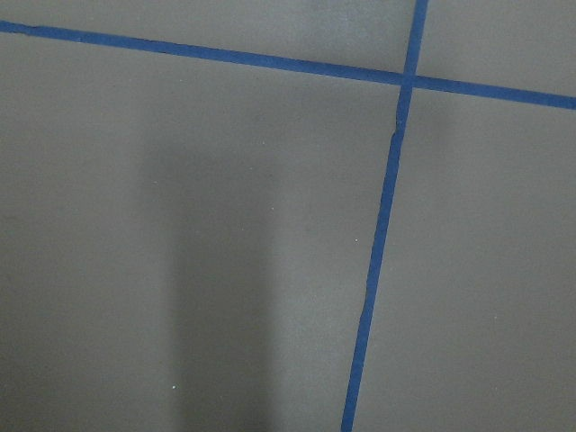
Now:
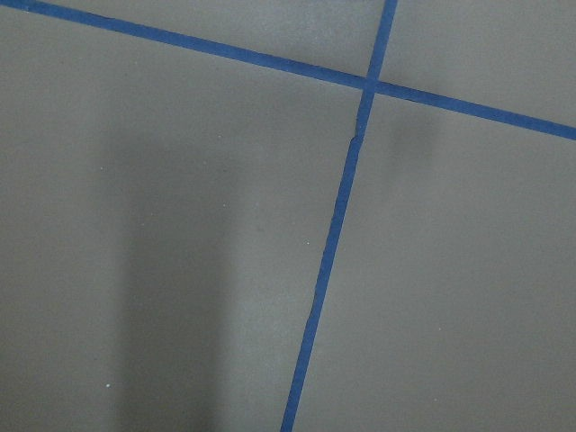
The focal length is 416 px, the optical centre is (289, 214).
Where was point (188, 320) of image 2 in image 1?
[245, 321]
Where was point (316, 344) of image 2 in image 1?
[371, 338]
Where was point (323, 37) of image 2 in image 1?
[357, 38]
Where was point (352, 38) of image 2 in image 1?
[386, 36]
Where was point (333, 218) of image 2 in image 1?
[379, 213]
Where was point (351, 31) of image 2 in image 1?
[385, 29]
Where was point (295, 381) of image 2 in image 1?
[353, 376]
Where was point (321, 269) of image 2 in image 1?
[371, 264]
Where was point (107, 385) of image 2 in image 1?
[169, 387]
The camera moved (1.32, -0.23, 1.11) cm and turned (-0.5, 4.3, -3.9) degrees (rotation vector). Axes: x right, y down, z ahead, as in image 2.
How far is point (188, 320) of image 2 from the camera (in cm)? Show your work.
Match in image 1: (245, 321)
Lens distortion: small
Corrected for the turn = (245, 321) rotated by (0.5, -4.3, 3.9) degrees = (206, 314)
Disparity in x = 206 − 188 = 18 px
Pixels from centre = 206 − 289 = -83 px
Depth = (focal length × move right − pixels from centre × move ahead) ÷ disparity = (416 × 1.32 − (-83) × 1.11) ÷ 18 = (549.12 − (-92.13)) ÷ 18 = 641.25 ÷ 18 = 35.6 cm
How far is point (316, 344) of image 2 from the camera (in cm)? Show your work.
Match in image 1: (371, 338)
Lens distortion: small
Corrected for the turn = (371, 338) rotated by (0.5, -4.3, 3.9) degrees = (330, 337)
Disparity in x = 330 − 316 = 14 px
Pixels from centre = 330 − 289 = 41 px
Depth = (focal length × move right − pixels from centre × move ahead) ÷ disparity = (416 × 1.32 − 41 × 1.11) ÷ 14 = (549.12 − 45.51) ÷ 14 = 503.61 ÷ 14 = 36.0 cm
